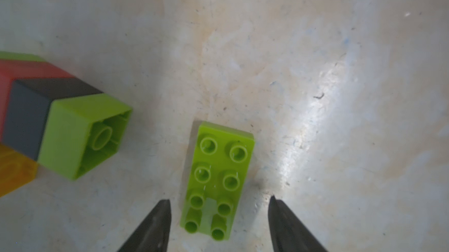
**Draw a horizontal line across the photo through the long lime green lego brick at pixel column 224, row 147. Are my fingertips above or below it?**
The fingertips appear below the long lime green lego brick at pixel column 224, row 147 in the photo.

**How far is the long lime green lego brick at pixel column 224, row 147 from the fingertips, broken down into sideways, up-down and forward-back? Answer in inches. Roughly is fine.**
0 inches right; 1 inch up; 0 inches forward.

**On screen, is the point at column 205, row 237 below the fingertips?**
Yes.

